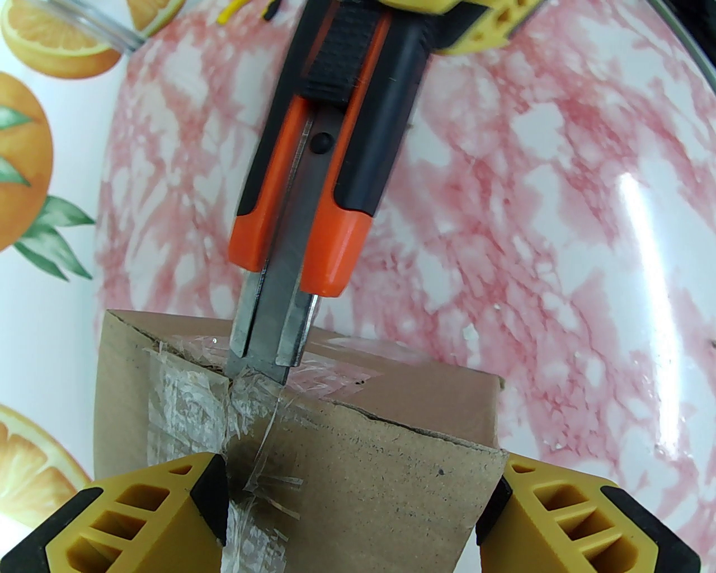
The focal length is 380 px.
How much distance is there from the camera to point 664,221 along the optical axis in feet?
0.58

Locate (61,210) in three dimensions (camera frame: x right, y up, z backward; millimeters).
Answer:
(-378, 102, -373)

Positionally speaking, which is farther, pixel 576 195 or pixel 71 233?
pixel 71 233

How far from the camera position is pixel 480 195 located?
230 mm

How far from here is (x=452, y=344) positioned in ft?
0.74

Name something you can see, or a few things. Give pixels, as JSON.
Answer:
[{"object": "orange-and-black utility knife", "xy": [335, 168]}]

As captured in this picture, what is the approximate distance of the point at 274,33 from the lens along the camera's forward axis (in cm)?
32.6

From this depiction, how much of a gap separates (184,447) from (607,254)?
0.24 m

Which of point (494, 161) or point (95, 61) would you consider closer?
point (494, 161)

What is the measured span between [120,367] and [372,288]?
0.17 metres

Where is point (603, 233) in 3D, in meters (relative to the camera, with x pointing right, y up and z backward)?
(0.161, 0.035, -0.195)

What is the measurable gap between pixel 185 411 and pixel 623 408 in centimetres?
23.5

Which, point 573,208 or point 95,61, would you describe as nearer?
point 573,208

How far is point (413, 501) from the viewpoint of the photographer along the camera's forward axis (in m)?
0.06

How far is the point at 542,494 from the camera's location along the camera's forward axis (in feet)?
0.22

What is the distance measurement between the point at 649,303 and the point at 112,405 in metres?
0.28

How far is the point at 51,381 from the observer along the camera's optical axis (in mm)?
324

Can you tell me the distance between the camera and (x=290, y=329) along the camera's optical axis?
83mm
